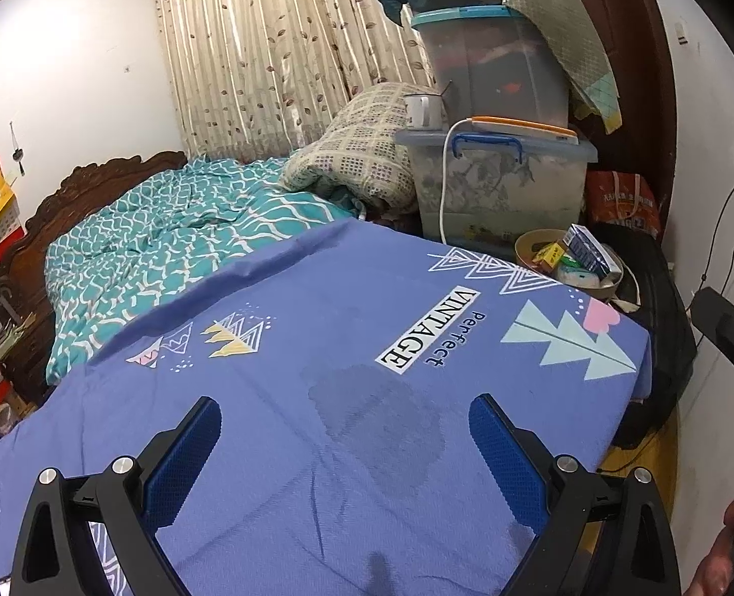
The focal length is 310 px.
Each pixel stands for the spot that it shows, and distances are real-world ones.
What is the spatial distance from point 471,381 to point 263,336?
0.271 meters

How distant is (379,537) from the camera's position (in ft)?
0.564

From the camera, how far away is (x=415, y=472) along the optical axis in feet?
0.699

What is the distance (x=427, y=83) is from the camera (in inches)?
42.54

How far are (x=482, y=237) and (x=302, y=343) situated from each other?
52.5cm

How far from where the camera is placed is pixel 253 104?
1.487 meters

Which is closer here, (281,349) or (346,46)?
(281,349)

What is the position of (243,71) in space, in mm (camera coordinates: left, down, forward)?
(691, -1352, 1366)

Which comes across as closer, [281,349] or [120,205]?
[281,349]

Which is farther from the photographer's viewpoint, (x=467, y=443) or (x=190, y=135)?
(x=190, y=135)

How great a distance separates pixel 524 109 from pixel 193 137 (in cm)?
232.8

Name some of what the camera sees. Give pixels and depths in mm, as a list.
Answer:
- storage boxes (497, 178): 591 mm
- blue cloth (335, 330): 384 mm

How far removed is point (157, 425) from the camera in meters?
0.282

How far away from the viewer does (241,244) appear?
0.687m

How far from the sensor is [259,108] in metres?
1.489

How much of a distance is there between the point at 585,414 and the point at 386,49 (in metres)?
1.446

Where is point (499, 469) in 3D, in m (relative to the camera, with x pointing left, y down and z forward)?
(-0.044, 0.055, 0.083)

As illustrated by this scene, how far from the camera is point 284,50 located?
3.970ft
